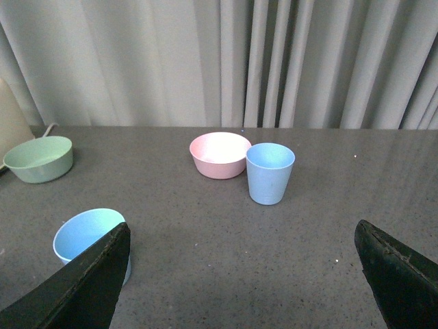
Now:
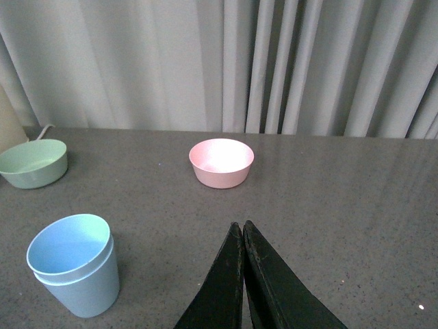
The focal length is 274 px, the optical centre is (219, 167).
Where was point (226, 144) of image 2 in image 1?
[225, 138]
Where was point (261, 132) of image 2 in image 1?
[259, 126]
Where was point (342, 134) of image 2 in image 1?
[338, 126]
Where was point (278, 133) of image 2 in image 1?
[276, 126]
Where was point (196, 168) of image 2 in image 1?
[196, 161]
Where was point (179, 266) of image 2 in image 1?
[182, 250]
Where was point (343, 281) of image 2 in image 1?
[337, 260]
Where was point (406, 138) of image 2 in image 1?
[400, 129]
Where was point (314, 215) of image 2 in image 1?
[310, 202]
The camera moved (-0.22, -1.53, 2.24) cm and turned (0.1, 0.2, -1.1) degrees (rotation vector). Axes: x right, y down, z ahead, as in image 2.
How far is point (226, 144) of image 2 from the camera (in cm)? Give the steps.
Match in image 1: (225, 138)
Lens distortion: small
Corrected for the turn = (225, 138) rotated by (-0.1, -0.2, 1.1) degrees = (225, 139)
Shift in y = 139 - 144 = -5 px, too small to triangulate
Estimated depth ≈ 56.0 cm
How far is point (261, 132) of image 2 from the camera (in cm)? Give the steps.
Match in image 1: (259, 126)
Lens distortion: small
Corrected for the turn = (259, 126) rotated by (-0.1, -0.2, 1.1) degrees = (259, 127)
Shift in y = 127 - 132 = -5 px, too small to triangulate
Estimated depth ≈ 70.0 cm
